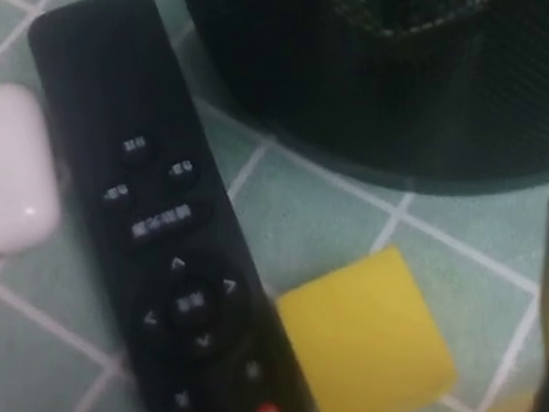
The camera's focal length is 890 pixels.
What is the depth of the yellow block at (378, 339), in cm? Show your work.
Actual span ~ 3.7 cm
Edges: (304, 373), (431, 316)
Span in pixels = sqrt((431 - 304)**2 + (373 - 316)**2) = 139 px
Distance from the camera = focal length * actual span / span in pixels = 890 * 3.7 / 139 = 23.7 cm
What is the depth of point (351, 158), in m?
0.279
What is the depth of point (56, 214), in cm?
27.6
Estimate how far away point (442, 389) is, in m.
0.235
